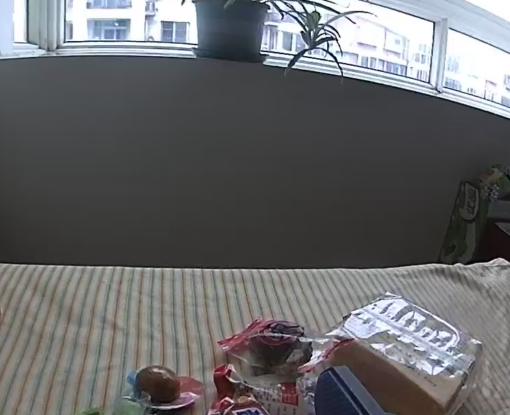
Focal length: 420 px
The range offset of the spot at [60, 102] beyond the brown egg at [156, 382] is 45 cm.
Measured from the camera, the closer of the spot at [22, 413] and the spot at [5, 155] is the spot at [22, 413].
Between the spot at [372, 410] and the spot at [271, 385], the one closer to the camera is the spot at [372, 410].
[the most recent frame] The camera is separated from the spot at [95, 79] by 68 cm.
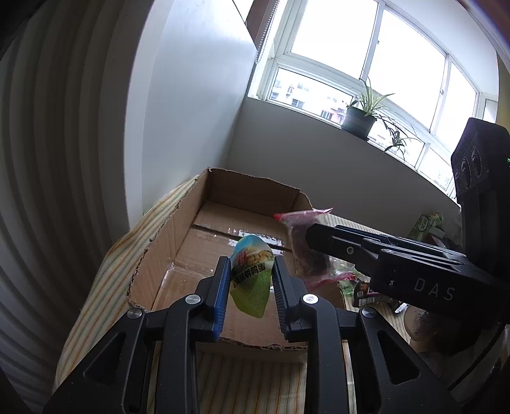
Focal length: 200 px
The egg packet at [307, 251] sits 14 cm from the camera.
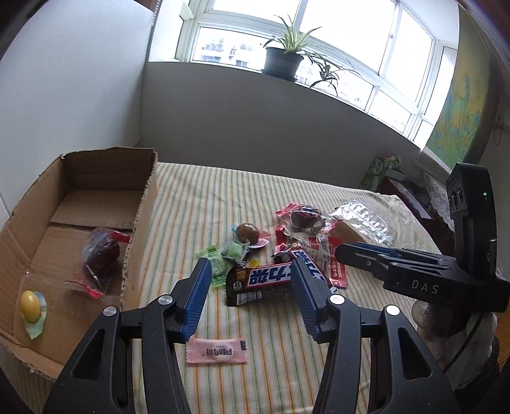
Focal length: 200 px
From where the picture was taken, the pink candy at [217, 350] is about 12 cm away.
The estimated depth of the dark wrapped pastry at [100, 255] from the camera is 13 cm.
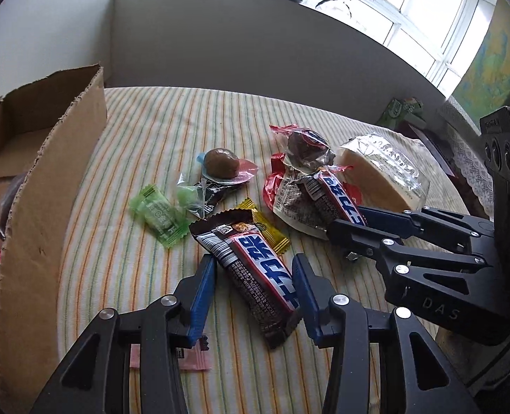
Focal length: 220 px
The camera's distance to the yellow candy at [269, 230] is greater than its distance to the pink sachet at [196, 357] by 6 cm.
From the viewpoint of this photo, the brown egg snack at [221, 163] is 15 cm away.
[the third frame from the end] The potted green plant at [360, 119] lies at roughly 66 cm from the camera.
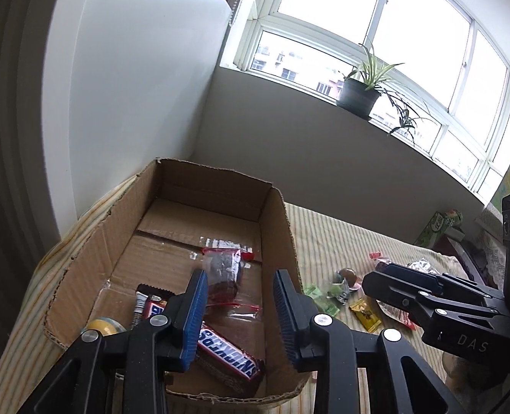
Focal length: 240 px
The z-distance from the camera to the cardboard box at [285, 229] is 24 cm.
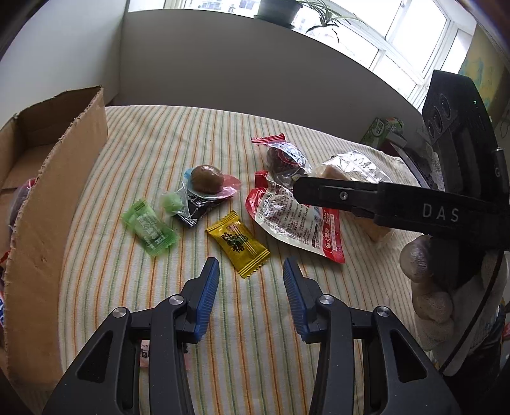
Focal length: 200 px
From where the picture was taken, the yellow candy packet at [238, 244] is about 13 cm away.
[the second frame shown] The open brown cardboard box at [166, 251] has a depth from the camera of 18 cm.
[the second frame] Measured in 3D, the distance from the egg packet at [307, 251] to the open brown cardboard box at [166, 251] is 13 cm.
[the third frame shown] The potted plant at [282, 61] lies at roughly 54 cm from the camera.
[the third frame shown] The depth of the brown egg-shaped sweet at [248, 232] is 22 cm.
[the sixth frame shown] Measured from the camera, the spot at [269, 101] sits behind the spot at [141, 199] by 51 cm.
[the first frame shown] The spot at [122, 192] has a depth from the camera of 77 cm.
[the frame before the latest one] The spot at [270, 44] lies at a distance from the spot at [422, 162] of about 110 cm.
